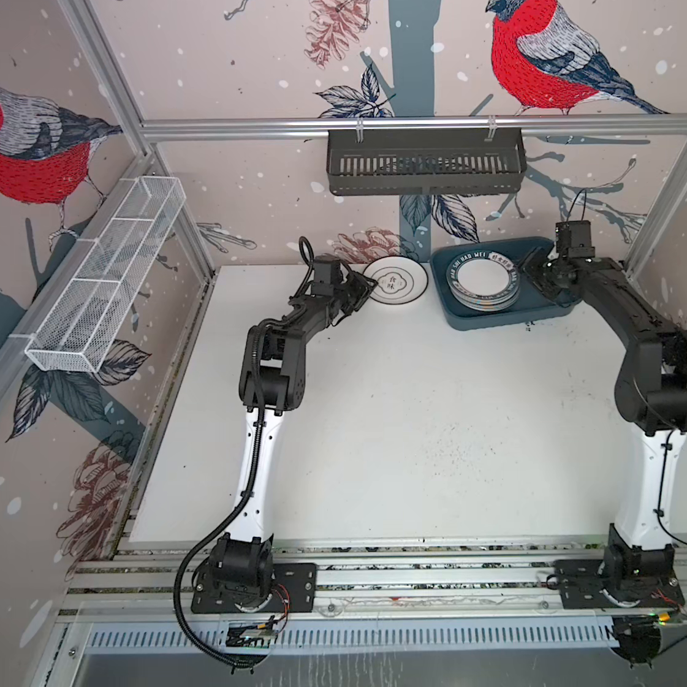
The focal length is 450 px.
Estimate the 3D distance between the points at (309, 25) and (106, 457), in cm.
90.3
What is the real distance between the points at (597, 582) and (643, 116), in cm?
90.4
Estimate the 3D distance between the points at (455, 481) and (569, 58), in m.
0.855
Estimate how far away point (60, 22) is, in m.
0.764
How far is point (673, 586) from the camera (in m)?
0.739
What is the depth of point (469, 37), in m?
0.850
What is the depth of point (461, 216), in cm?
116.2
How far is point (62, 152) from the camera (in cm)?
76.6
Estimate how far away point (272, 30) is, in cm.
81.7
